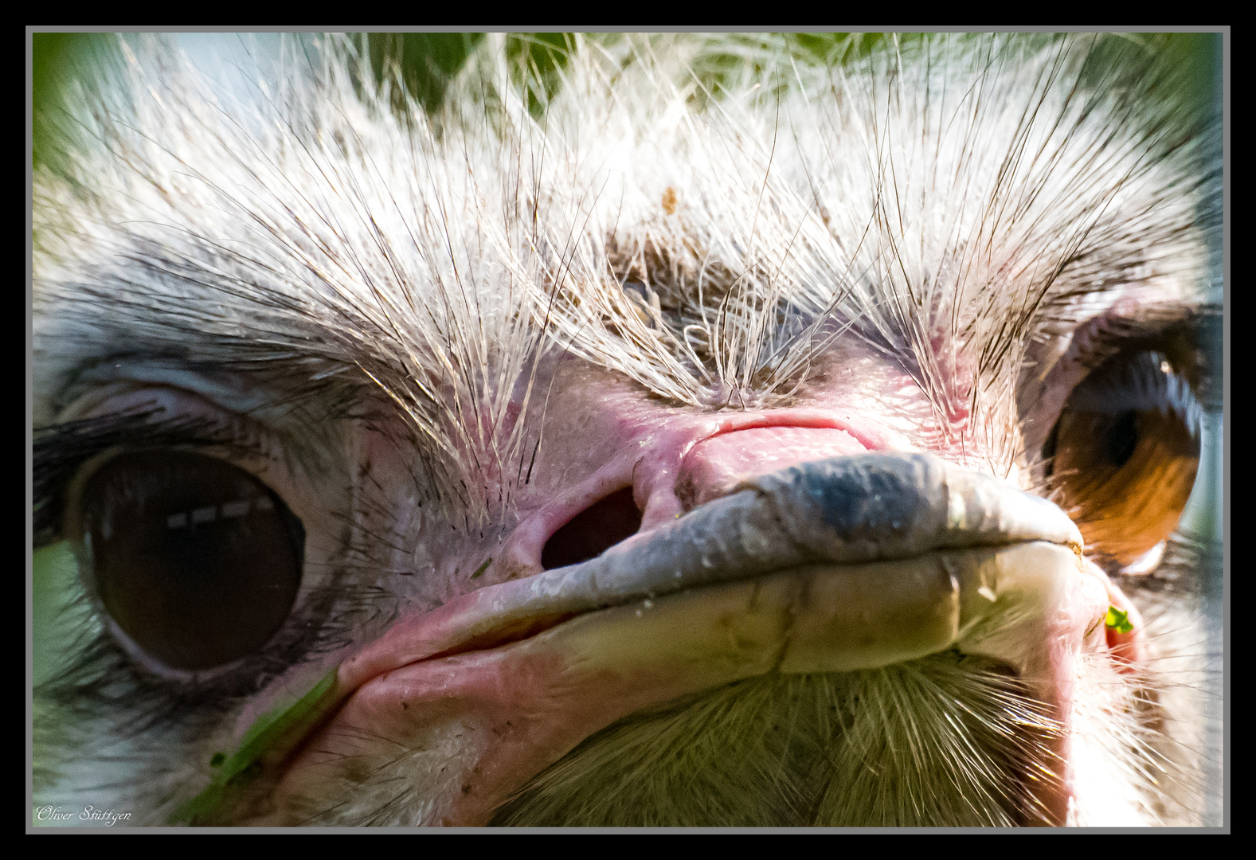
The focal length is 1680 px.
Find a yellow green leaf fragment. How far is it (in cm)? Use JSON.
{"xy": [259, 747], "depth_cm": 20.3}
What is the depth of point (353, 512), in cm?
21.1
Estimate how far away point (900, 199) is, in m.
0.219
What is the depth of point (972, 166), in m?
0.224
